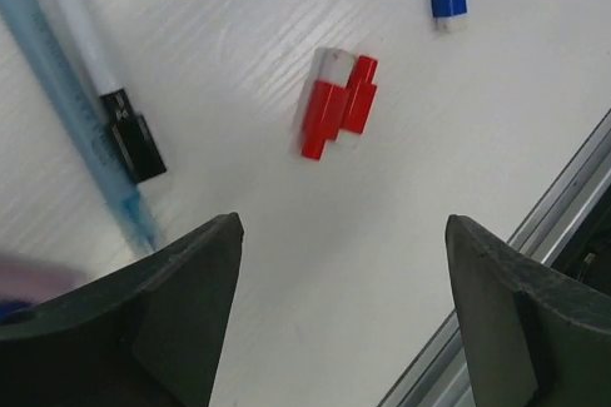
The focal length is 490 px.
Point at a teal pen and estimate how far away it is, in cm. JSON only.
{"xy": [18, 6], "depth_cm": 14.9}
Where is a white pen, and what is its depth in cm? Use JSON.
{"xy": [129, 130], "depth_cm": 17.0}
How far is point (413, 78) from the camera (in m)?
0.24
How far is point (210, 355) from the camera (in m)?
0.12
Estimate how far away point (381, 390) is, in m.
0.28
